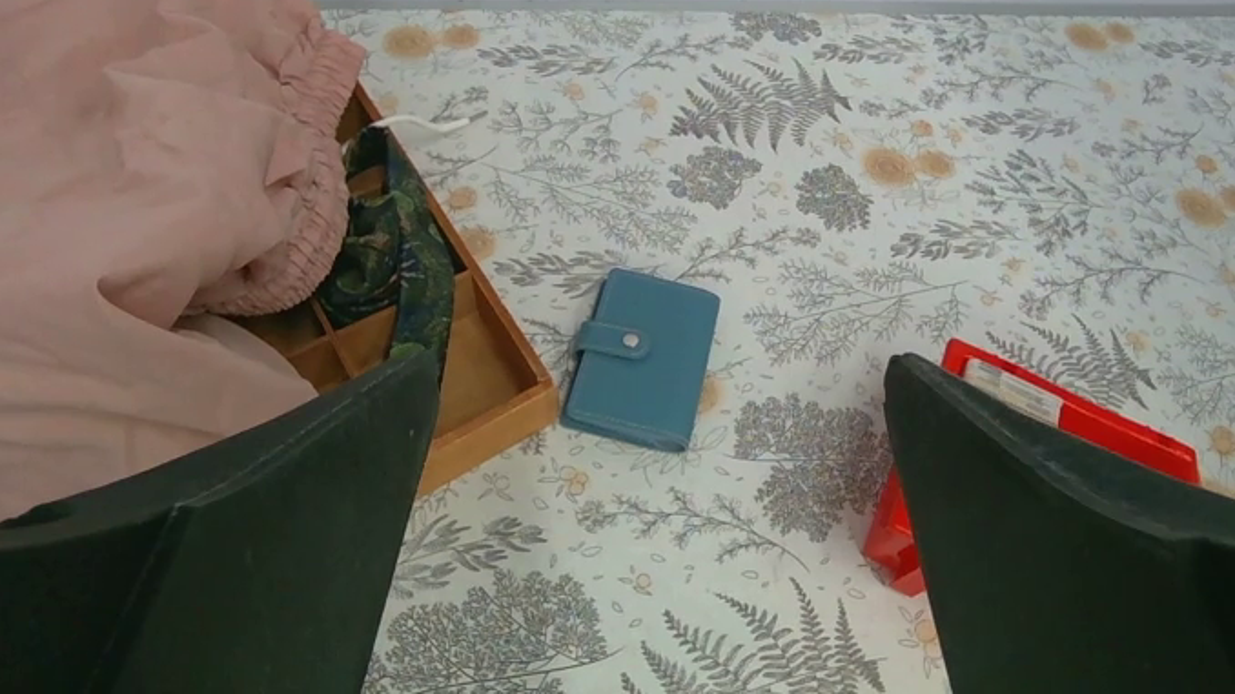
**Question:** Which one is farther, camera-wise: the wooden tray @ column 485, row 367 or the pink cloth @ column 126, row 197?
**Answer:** The wooden tray.

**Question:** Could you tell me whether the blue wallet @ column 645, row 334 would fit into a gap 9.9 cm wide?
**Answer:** Yes.

